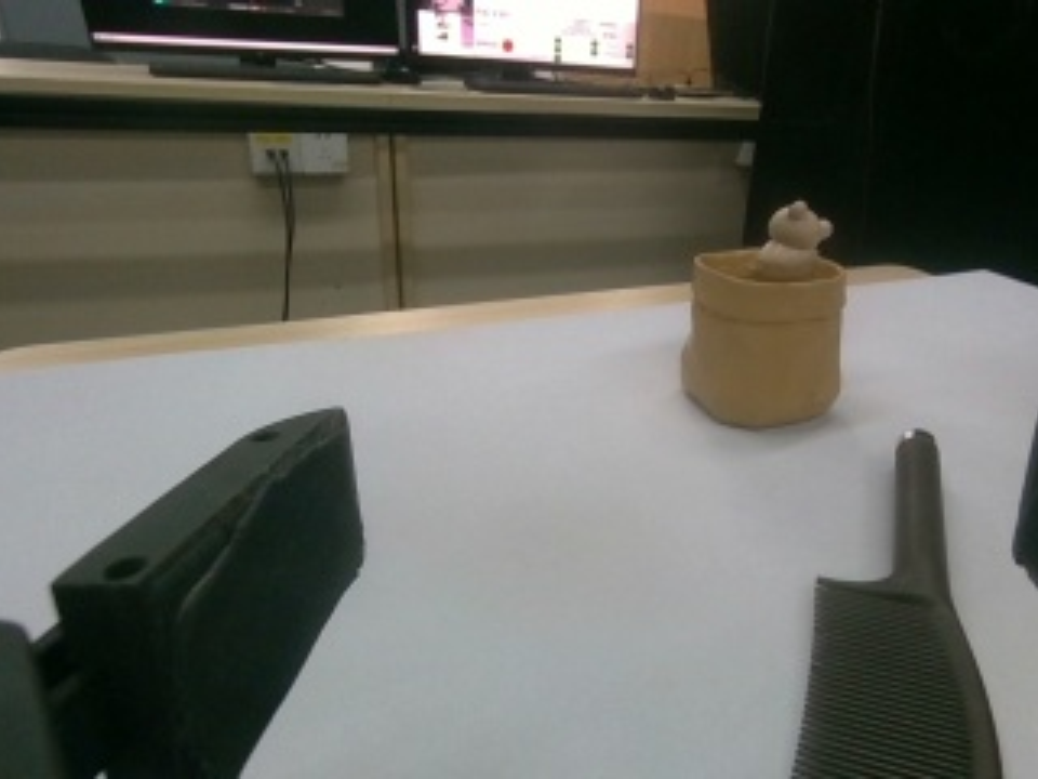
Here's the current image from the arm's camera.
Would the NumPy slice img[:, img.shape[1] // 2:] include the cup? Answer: Yes.
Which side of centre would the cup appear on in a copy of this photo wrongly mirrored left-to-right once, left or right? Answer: Left.
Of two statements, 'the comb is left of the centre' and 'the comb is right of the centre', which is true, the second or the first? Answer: The second.
